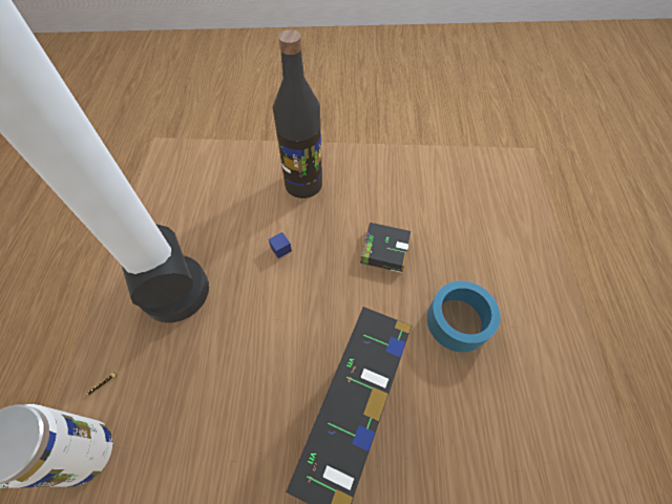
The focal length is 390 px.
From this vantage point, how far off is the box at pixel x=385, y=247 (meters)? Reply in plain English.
Estimated at 0.680 metres.
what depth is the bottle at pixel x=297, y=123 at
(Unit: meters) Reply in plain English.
Its depth is about 0.605 metres.
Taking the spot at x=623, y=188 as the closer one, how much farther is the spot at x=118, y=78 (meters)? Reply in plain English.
The spot at x=118, y=78 is farther by 0.409 metres.
